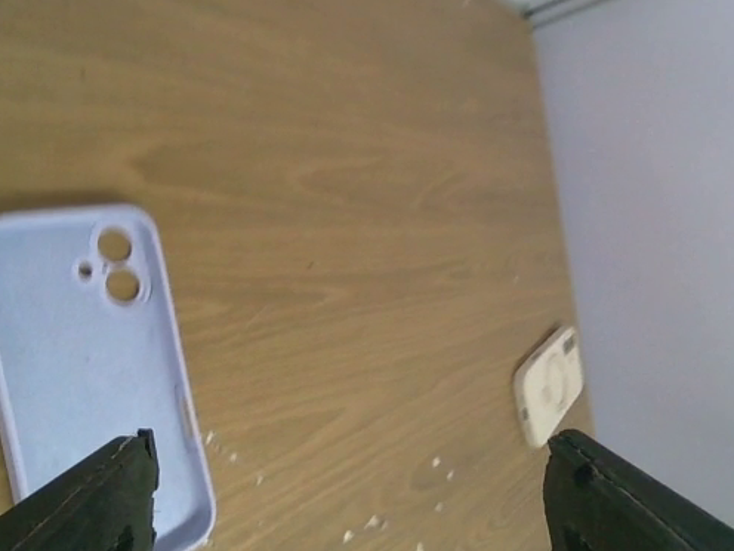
Projected onto the approach axis, the distance from the fingertips to the case at (85, 365) comes to 12 cm.
The lateral move that lines the hand up with the case at (85, 365) is 11 cm to the left.
